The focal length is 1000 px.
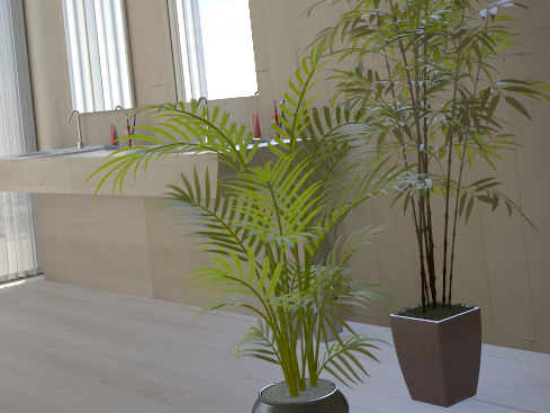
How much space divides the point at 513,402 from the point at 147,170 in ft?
6.28

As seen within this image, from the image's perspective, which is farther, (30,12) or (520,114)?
(30,12)

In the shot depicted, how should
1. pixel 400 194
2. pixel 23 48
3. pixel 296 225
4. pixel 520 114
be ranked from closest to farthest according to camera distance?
pixel 296 225
pixel 400 194
pixel 520 114
pixel 23 48

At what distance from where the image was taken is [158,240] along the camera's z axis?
16.7ft

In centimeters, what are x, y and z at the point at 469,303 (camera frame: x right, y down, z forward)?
(72, 35, 377)

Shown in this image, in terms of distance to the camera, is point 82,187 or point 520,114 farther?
point 82,187

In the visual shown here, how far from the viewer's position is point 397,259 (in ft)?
13.2

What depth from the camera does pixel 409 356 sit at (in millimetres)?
3154

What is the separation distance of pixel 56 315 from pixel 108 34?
152 centimetres

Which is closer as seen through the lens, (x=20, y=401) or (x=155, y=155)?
(x=20, y=401)

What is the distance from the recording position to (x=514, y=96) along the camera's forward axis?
3451 mm

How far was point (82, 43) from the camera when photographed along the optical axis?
18.4 ft

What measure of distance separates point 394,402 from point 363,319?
3.37 ft

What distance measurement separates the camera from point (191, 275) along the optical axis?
16.1 feet

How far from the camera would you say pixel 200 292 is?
4861 mm

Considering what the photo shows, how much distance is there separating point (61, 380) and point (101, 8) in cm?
232

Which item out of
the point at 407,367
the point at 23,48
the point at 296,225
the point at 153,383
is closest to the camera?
the point at 296,225

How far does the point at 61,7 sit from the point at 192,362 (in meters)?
2.74

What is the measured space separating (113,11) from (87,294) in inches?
60.6

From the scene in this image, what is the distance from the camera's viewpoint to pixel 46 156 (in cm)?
516

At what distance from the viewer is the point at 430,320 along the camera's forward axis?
3070mm

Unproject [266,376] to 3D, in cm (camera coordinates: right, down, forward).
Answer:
(-3, 59, 363)

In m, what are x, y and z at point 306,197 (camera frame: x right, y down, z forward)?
(0.08, -0.02, 2.57)
